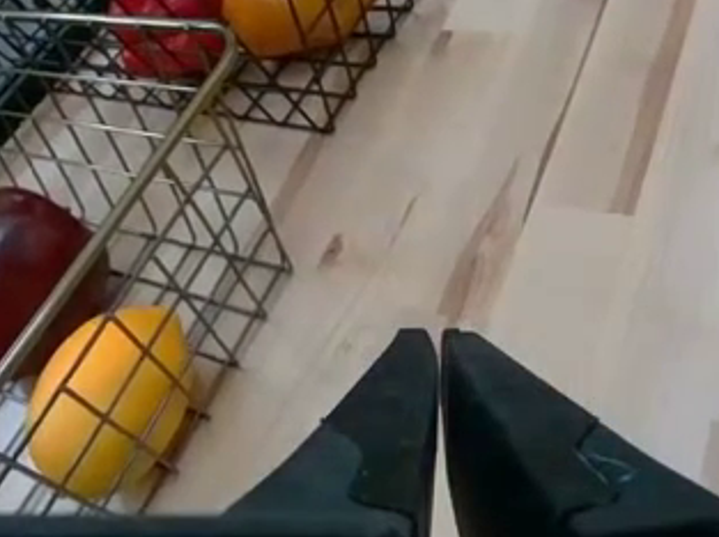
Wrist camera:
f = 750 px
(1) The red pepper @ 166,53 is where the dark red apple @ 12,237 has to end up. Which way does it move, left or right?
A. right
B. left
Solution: A
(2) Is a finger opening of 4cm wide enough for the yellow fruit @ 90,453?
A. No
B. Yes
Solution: A
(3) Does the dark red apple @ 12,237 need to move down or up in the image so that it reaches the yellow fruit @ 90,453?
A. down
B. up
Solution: A
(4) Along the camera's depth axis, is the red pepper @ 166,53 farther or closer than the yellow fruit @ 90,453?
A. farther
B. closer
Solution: A
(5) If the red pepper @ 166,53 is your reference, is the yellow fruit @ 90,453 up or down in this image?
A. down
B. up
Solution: A
